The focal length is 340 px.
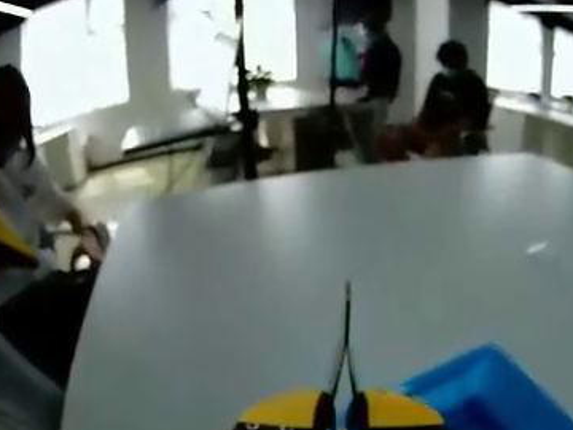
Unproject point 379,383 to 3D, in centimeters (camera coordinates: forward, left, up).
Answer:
(24.5, -7.2, -13.8)

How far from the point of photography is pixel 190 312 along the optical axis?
0.348 meters

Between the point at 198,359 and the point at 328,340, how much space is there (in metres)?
0.124

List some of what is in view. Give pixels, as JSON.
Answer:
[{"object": "tweezers", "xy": [346, 343]}]

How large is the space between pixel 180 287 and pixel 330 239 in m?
0.214

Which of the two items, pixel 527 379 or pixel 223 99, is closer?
pixel 527 379

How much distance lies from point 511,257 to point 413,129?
1901 mm

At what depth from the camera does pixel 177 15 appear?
358.0cm

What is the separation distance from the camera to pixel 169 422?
0.723 ft

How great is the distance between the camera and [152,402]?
0.781 ft

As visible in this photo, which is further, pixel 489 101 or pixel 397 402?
pixel 489 101

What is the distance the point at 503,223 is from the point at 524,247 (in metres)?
0.080

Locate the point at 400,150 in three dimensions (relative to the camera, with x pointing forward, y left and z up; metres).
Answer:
(2.121, -0.747, 0.434)

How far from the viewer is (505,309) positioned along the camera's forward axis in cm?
29.7

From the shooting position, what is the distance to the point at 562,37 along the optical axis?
369.7cm

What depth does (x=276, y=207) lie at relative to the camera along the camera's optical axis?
584 mm

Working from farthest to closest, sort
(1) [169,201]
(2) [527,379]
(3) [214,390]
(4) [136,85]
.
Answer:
1. (4) [136,85]
2. (1) [169,201]
3. (3) [214,390]
4. (2) [527,379]

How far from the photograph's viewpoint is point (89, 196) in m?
3.091
